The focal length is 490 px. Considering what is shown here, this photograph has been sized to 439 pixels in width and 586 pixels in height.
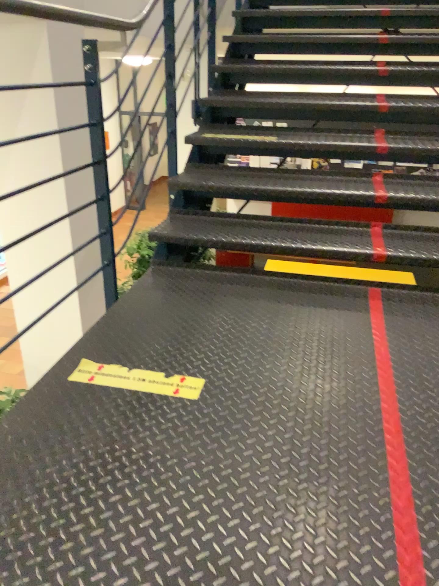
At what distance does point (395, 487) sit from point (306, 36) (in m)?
2.93

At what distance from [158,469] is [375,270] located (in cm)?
137

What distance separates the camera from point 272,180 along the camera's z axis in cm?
245

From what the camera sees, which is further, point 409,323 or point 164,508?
point 409,323

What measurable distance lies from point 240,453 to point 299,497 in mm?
181

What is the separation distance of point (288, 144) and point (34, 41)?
176 centimetres

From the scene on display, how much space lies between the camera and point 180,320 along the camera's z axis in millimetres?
1801

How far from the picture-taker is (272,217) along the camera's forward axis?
2363mm

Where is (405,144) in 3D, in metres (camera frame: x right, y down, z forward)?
(0.95, -0.72, 2.46)

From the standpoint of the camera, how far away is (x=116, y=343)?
1633mm

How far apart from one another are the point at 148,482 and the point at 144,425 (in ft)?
0.66

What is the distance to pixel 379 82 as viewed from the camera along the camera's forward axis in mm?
2902

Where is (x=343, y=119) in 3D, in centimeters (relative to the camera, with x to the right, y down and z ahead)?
(69, -92, 267)

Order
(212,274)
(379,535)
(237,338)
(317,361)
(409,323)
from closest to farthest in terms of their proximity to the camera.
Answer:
(379,535) < (317,361) < (237,338) < (409,323) < (212,274)

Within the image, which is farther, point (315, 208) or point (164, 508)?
point (315, 208)

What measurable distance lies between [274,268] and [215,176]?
68cm

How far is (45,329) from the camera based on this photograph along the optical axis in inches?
149

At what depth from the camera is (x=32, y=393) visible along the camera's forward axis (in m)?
1.40

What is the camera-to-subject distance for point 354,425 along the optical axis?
127 centimetres

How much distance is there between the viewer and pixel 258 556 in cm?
93

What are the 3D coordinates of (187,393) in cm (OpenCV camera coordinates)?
(-9, 30, 138)

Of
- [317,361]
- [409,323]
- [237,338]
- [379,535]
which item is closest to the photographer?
[379,535]

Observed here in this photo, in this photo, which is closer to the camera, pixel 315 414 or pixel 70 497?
pixel 70 497
